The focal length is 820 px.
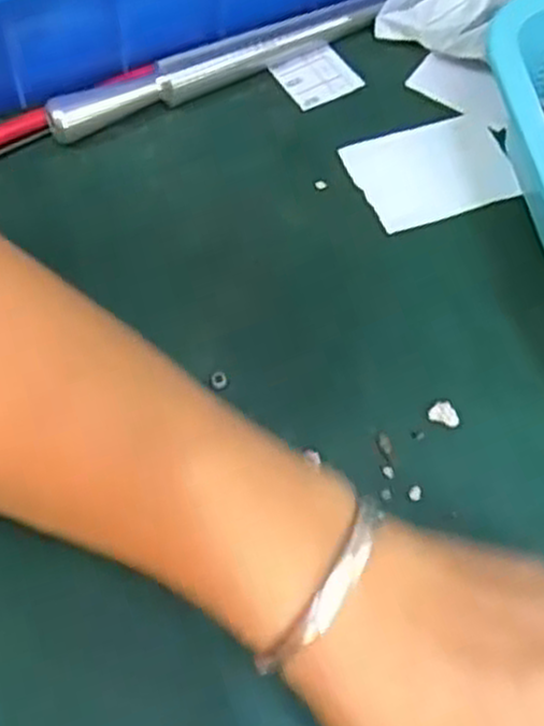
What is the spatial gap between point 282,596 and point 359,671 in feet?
0.086

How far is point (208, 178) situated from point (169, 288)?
61mm

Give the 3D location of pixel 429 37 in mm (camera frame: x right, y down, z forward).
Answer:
(79, -167, 414)

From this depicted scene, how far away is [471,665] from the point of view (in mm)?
226

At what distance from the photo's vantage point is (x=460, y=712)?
0.726 ft

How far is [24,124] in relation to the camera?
1.273 feet

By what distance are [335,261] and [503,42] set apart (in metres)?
0.116

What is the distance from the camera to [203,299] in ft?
1.204

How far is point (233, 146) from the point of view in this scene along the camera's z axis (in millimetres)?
396

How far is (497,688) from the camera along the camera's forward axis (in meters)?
0.224

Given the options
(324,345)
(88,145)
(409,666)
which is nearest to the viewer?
(409,666)

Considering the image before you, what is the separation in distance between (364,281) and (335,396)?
0.058 metres

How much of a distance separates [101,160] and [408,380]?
179mm

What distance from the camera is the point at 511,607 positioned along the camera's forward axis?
239 millimetres

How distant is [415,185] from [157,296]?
13.5cm

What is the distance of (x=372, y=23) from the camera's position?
0.428 meters

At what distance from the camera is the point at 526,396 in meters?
0.356

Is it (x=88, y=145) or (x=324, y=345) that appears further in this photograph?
(x=88, y=145)

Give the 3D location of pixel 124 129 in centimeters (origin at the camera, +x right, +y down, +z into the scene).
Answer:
(-7.5, -11.9, 39.9)

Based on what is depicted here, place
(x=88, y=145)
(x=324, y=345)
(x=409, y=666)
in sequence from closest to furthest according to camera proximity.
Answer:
(x=409, y=666) → (x=324, y=345) → (x=88, y=145)

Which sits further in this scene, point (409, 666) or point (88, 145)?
point (88, 145)

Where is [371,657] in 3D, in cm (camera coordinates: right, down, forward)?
(2.4, 7.4, 22.5)

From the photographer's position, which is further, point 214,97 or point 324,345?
point 214,97
